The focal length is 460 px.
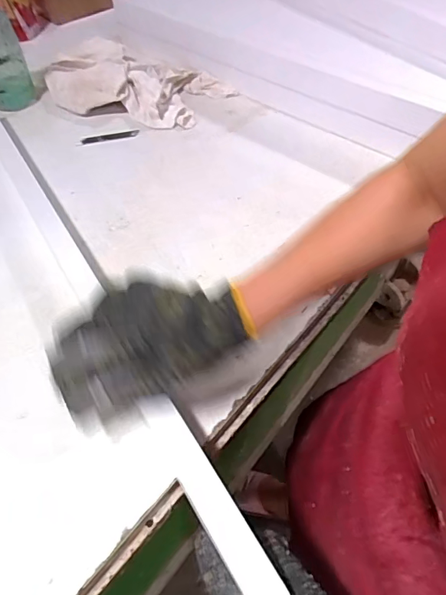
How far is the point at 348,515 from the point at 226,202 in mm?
394

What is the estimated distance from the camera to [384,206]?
1.226ft

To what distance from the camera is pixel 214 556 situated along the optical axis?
0.365 m

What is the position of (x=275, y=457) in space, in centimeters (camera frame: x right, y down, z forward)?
(13.7, 41.8, 124.5)

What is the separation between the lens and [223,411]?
1.456 feet

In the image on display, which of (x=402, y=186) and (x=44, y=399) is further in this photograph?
(x=44, y=399)

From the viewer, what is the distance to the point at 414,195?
1.205 ft

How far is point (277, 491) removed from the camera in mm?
1133

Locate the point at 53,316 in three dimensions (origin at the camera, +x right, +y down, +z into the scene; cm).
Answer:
(-19.2, 2.0, 51.8)

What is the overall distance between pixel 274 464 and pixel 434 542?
3.110 feet

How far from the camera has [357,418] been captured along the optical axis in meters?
0.466

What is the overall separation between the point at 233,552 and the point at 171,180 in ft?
1.558

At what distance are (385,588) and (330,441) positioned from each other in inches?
6.64

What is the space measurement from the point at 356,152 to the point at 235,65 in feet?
0.932

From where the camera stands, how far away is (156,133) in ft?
2.423

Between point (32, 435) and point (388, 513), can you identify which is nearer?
point (388, 513)

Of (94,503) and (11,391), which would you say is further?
(11,391)

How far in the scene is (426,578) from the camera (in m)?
0.330

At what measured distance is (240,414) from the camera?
18.04 inches

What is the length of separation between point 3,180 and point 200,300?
0.438m

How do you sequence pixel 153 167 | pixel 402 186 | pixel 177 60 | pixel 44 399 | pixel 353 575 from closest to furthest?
1. pixel 402 186
2. pixel 353 575
3. pixel 44 399
4. pixel 153 167
5. pixel 177 60

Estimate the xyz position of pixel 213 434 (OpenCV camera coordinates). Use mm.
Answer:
(-9, 126, 435)

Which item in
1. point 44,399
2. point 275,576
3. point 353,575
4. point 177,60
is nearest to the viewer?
point 275,576
